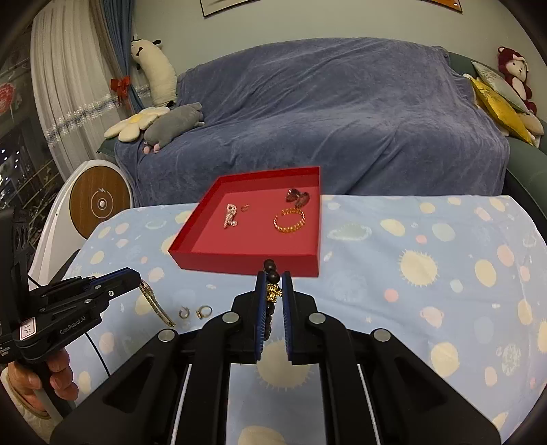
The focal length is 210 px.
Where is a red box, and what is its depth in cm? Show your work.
Position in the image: (205, 246)
Edges: (189, 217), (320, 222)
Size in the image = sqrt((320 - 189)^2 + (222 - 217)^2) = 131 px
Actual size: about 25.0 cm
Distance from the camera = focal length * actual size / size in the image = 210 * 25.0 / 131 = 40.1 cm
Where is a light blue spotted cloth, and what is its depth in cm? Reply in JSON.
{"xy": [451, 274], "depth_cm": 22.4}
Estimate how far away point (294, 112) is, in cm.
100.7
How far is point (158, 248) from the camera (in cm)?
40.4
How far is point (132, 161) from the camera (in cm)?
107.7
